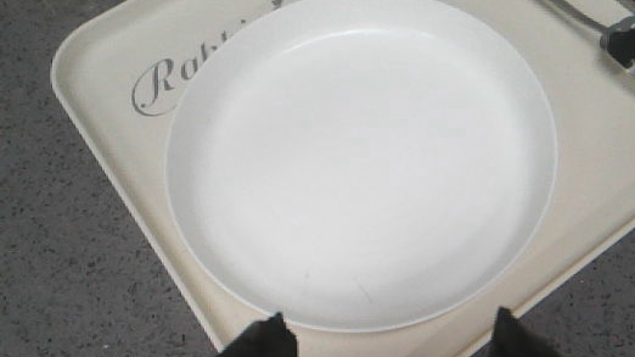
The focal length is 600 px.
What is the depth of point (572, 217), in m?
0.28
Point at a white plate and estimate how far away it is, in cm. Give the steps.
Position in the image: (360, 166)
Edges: (167, 161), (555, 161)
Apparent span = 555 − 167 = 388 px
True span ≈ 18.3 cm
Distance = focal length × true span / apparent span = 600 × 18.3 / 388 = 28.3 cm
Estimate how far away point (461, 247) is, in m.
0.28
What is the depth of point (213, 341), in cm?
25.6
